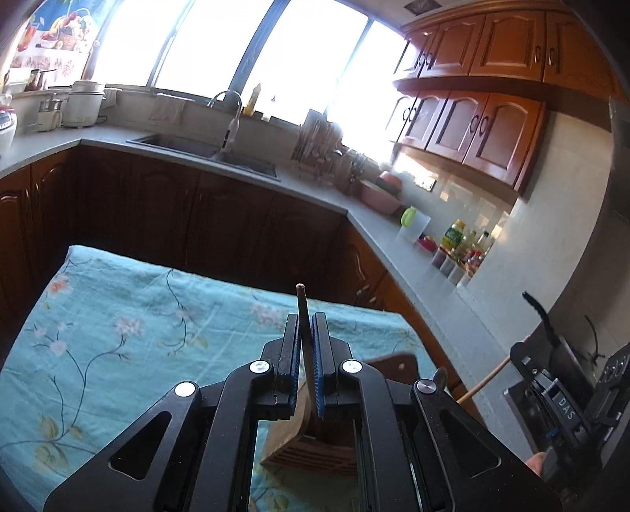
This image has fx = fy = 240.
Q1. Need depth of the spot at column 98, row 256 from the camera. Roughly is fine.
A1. It's 33 cm away.

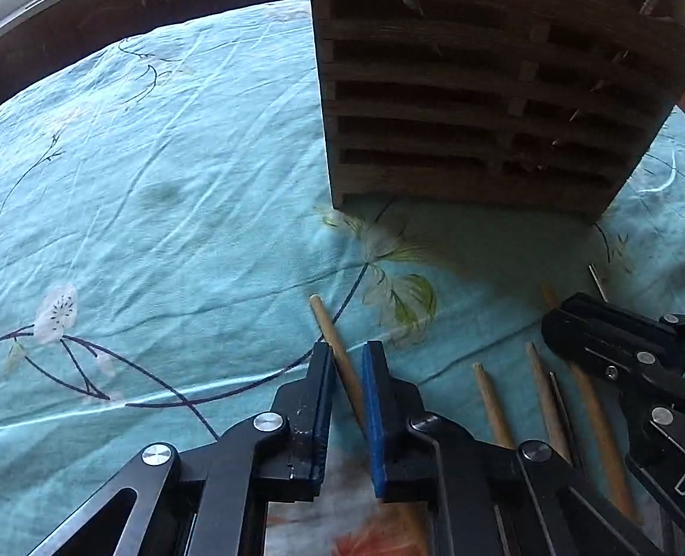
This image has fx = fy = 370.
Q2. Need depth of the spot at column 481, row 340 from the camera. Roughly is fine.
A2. It's 13 cm away.

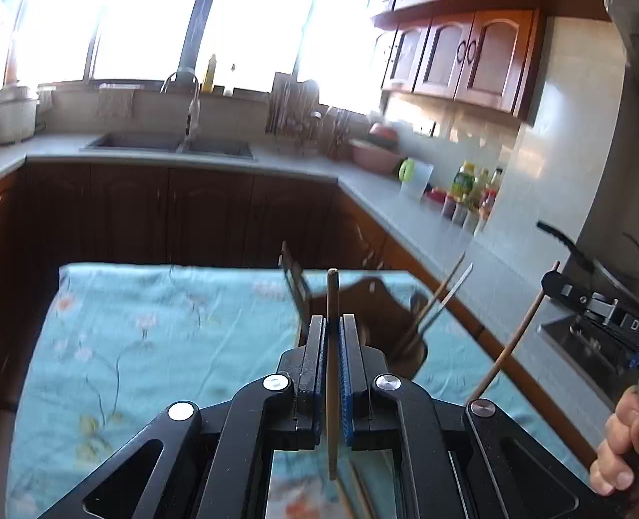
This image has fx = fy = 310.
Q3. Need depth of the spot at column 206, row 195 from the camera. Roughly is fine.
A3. It's 116 cm away.

